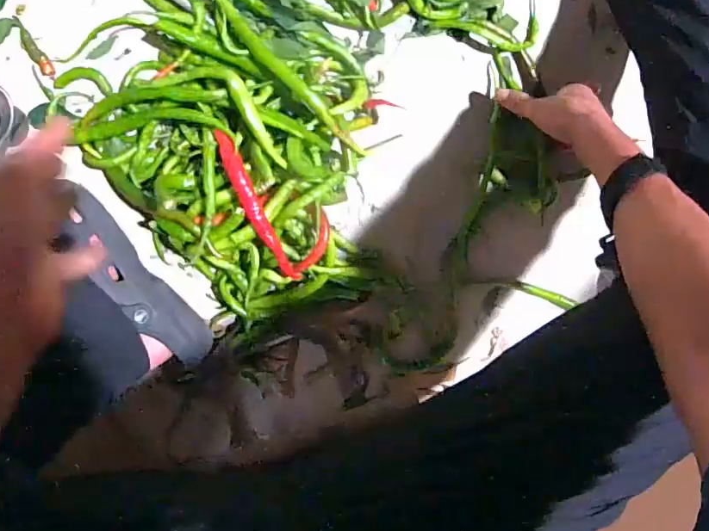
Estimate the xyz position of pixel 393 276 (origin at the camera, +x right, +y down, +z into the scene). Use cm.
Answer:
(4.8, 1.4, 65.8)

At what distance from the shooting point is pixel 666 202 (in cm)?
32.0

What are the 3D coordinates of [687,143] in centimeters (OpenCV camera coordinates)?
(28.7, -11.0, 38.5)

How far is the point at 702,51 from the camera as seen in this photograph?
14.61 inches

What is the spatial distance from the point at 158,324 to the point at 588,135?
46.7cm

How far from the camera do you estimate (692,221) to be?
297 mm

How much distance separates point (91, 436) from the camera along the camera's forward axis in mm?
454

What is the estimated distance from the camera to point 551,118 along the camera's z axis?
1.545 ft

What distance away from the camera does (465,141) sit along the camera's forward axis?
581mm

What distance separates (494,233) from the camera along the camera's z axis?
635mm

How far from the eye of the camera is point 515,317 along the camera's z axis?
68.6cm

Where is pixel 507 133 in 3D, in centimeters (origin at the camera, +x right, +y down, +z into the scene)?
(17.3, -15.2, 57.7)

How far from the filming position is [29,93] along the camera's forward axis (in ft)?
1.64
